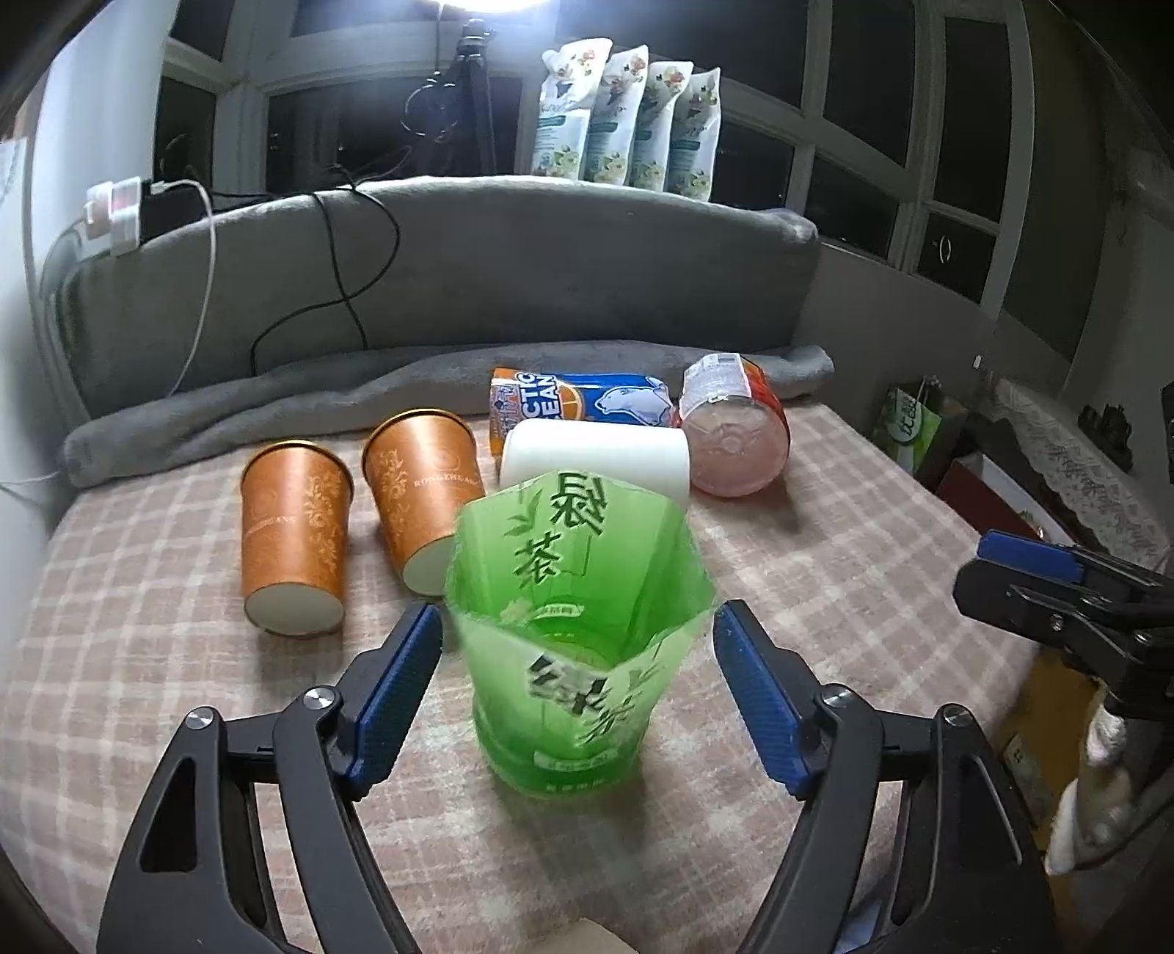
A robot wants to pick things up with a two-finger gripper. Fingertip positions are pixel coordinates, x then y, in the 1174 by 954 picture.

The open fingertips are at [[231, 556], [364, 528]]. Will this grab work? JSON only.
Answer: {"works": true}

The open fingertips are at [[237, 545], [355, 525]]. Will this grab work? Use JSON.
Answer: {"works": true}

